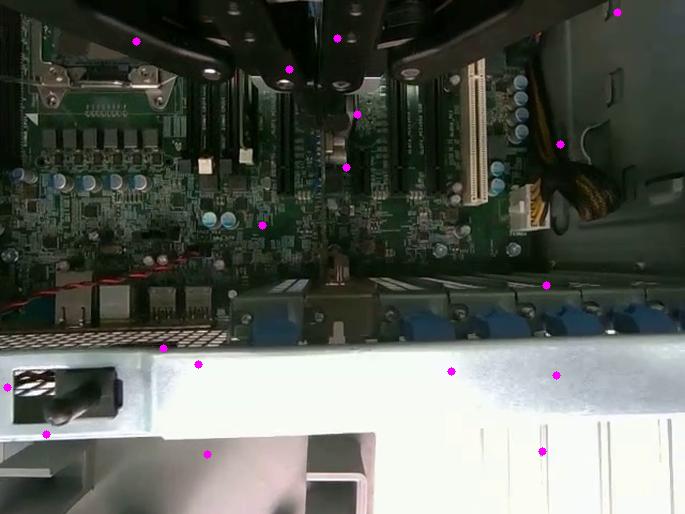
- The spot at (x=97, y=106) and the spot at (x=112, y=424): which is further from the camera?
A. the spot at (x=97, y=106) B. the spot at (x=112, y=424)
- A
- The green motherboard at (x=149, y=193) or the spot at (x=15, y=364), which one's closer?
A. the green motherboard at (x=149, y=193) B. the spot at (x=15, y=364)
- B
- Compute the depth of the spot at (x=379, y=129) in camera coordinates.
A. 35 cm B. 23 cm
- B
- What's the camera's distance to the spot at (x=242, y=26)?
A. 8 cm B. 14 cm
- A
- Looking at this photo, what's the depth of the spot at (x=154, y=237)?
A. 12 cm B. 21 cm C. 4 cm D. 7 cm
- B
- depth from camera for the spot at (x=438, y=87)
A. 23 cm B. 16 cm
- A
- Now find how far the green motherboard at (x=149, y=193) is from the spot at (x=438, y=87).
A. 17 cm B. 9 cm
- A
